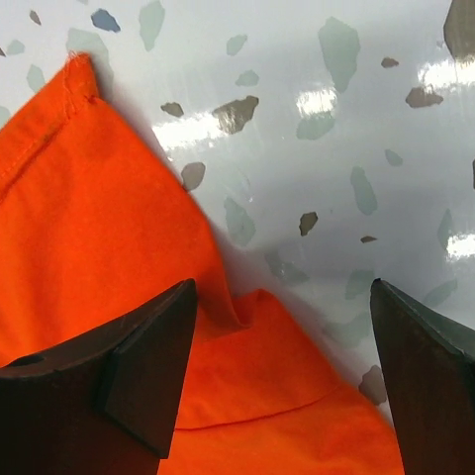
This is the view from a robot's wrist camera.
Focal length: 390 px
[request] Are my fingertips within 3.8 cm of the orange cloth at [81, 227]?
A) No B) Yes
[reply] A
